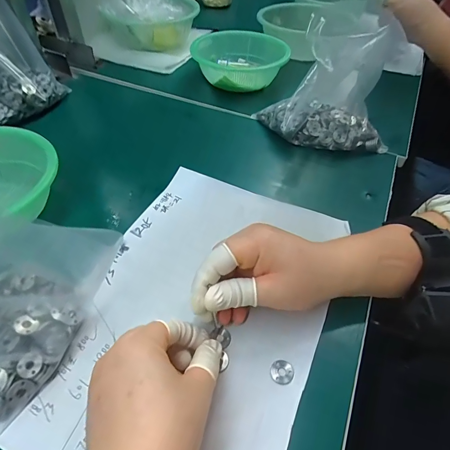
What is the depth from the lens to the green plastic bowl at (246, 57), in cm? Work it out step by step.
Edges: (190, 53), (290, 53)
Real size parallel to the image plane ≈ 17.4 cm
Size in the image = 290 - 190 = 100 px
Focal length ≈ 320 px
Depth = focal length · real size / size in the image = 320 · 17.4 / 100 = 55.7 cm
